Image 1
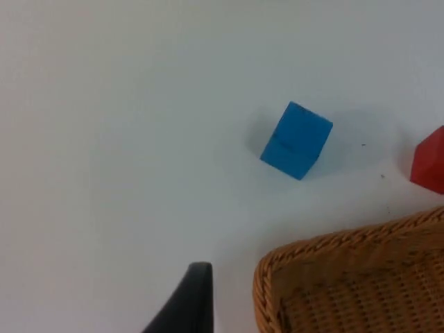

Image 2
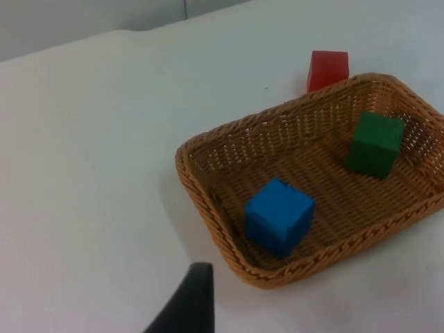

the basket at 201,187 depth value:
41.9 centimeters
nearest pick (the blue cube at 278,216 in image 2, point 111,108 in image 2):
the blue cube at 278,216 in image 2
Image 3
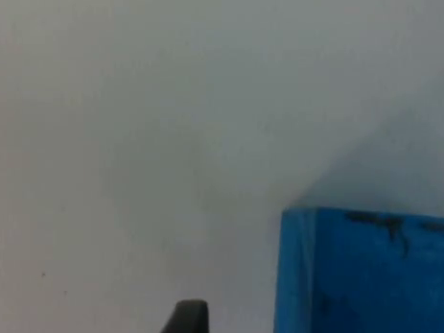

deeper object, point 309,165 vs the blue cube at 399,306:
point 309,165
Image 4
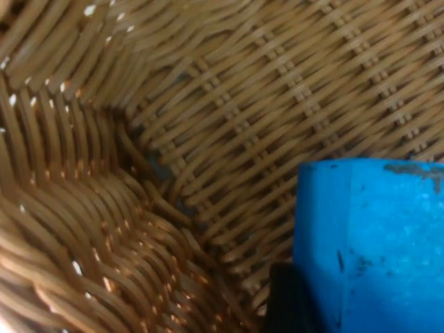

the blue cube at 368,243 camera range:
8.4 centimeters
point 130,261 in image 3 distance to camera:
16.2 centimeters
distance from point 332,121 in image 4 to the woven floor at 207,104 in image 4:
4.1 centimeters
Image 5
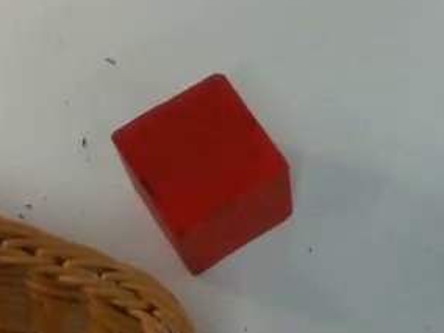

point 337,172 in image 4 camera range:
8.9 centimeters
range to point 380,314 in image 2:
39.8 centimeters
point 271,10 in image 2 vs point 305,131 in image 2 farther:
point 271,10 in image 2
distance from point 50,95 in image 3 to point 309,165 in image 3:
7.6 centimeters
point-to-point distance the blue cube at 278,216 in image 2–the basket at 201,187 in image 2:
8.1 centimeters
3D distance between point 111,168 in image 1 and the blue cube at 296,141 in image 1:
18.3 centimeters
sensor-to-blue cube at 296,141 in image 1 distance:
41.0 centimeters
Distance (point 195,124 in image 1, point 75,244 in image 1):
17.2 centimeters
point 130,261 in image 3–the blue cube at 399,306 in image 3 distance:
7.7 centimeters
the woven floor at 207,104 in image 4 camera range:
13.5 centimeters
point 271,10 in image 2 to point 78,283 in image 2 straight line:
57.3 centimeters
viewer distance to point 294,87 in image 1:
50.2 centimeters
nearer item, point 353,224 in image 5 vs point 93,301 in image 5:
point 93,301 in image 5
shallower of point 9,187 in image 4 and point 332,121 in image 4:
point 9,187 in image 4
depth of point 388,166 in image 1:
47.4 centimeters
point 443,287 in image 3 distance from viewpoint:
11.4 centimeters
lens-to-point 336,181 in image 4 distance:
9.0 centimeters
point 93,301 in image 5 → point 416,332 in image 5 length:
12.8 centimeters
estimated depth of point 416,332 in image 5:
36.2 centimeters
